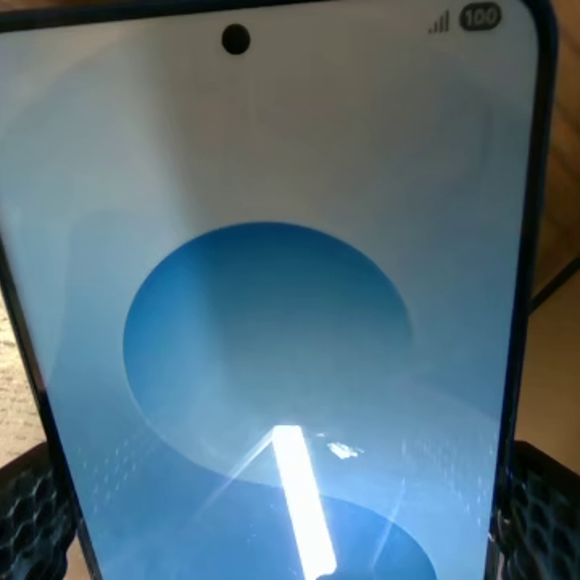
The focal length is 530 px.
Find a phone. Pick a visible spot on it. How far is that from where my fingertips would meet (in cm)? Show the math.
Where the fingertips would meet: pixel (269, 476), depth ≈ 9.5 cm
Phone: pixel (255, 163), depth ≈ 6.9 cm
Ahead = object depth − fingertip depth = 6.9 − 9.5 = -2.6 cm
Right of the fingertips ≈ -0.2 cm
Down from the fingertips ≈ -5.0 cm
Distance = √(ahead² + right² + down²) = √((-2.6)² + (-0.2)² + (-5.0)²) = 5.6 cm
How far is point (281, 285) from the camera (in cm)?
7.5
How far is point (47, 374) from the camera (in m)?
0.081
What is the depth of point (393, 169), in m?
0.069
